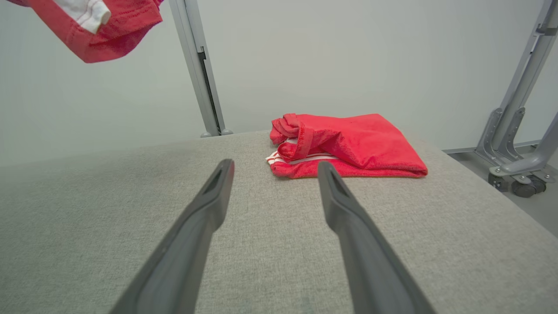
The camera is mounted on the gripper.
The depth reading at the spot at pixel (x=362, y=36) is 23.4 in.
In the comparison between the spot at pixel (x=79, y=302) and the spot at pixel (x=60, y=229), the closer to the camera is the spot at pixel (x=79, y=302).
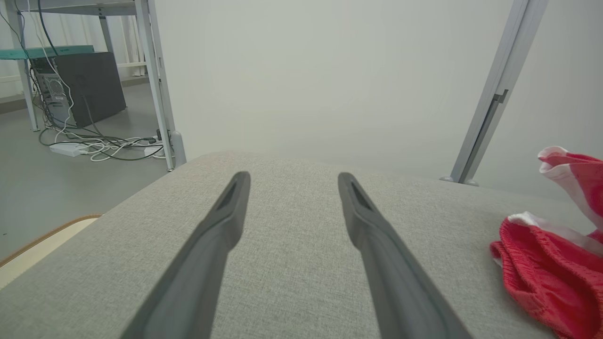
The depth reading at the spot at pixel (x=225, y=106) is 30.7 in.
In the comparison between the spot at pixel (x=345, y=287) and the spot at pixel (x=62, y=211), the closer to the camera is the spot at pixel (x=345, y=287).
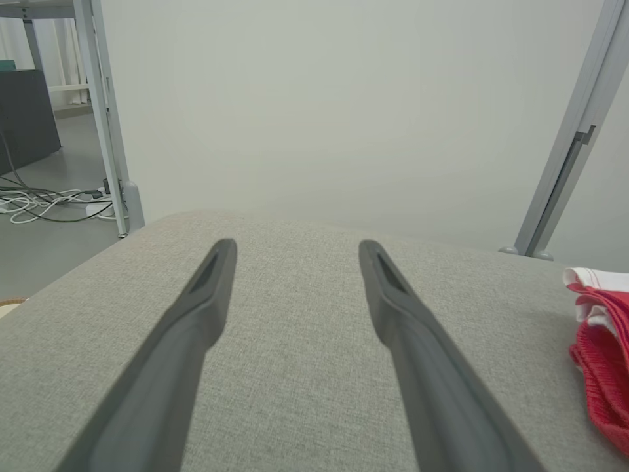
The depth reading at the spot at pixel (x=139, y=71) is 28.0 in.
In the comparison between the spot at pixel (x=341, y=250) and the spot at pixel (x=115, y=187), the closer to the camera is the spot at pixel (x=341, y=250).
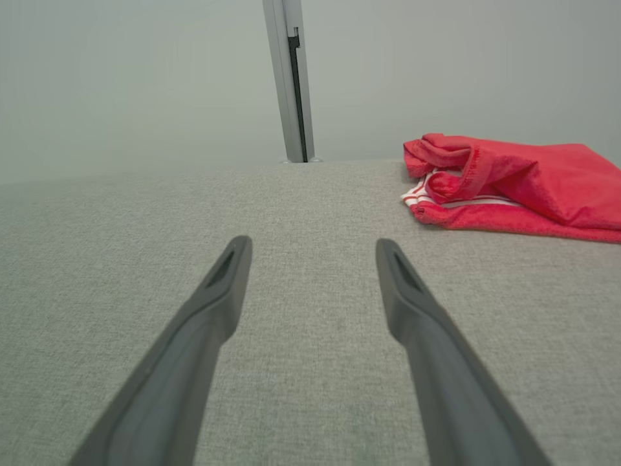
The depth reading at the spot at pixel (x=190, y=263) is 10.1 in.
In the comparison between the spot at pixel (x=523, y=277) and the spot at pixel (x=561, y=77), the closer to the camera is the spot at pixel (x=523, y=277).
